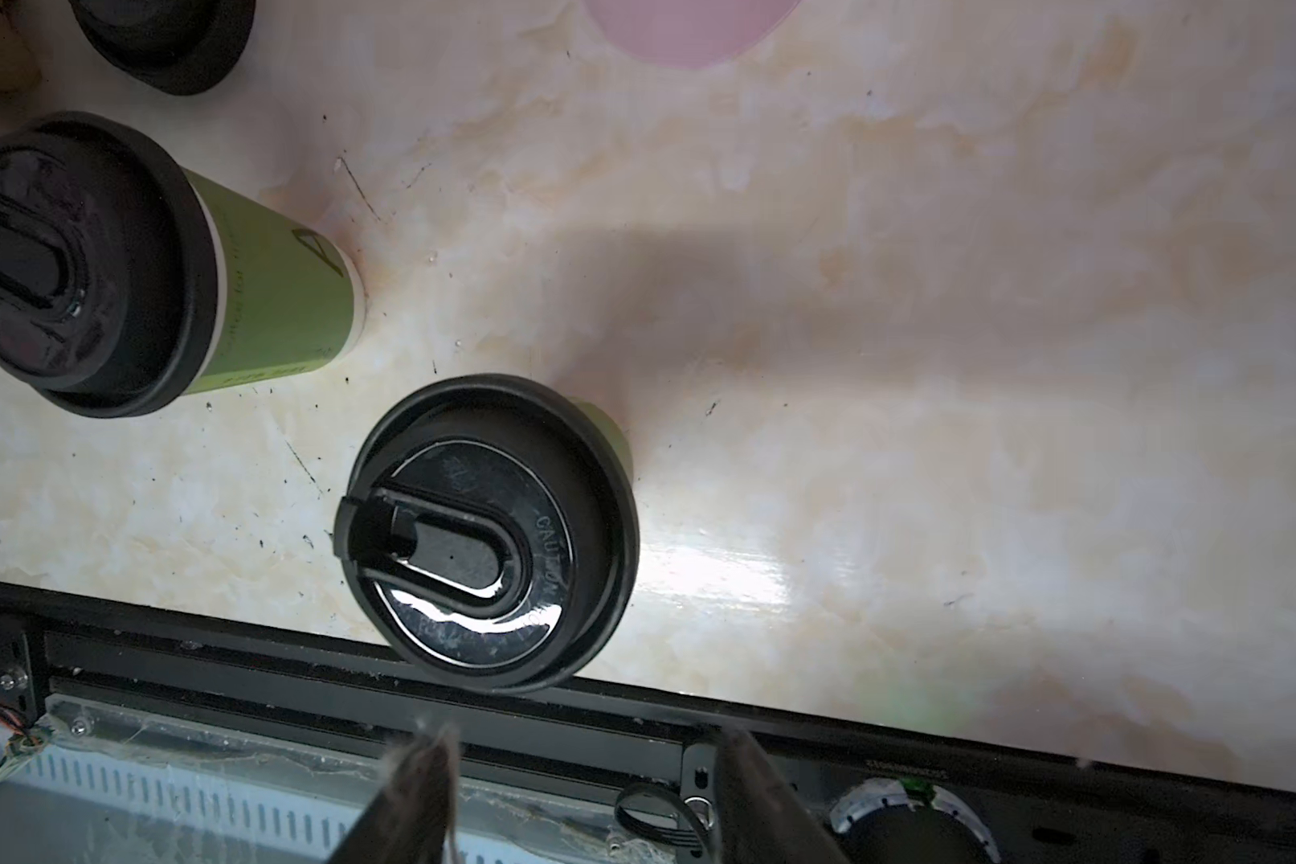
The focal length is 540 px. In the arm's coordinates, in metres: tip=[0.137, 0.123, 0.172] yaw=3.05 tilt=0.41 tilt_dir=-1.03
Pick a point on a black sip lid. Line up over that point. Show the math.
Black sip lid: pixel (485, 533)
Going straight down, the gripper lands at: (630, 611)
Gap right in the picture ≈ -0.036 m
Gap up in the picture ≈ 0.023 m
Picture right, in the arm's axes = (cos(yaw), sin(yaw)) = (cos(3.05), sin(3.05)) = (-0.996, 0.091)
Picture up, in the arm's axes = (-sin(yaw), cos(yaw)) = (-0.091, -0.996)
Move = gap right × picture right + gap up × picture up = -0.036 × (-0.996, 0.091) + 0.023 × (-0.091, -0.996) = (0.034, -0.026) m
New position = tip + move = (0.137, 0.123) + (0.034, -0.026) = (0.171, 0.097) m
Distance to move = √(0.034² + (-0.026)²) = 0.043 m
Lined up before the move (within 0.02 m)? 0.043 ≥ 0.02, so no
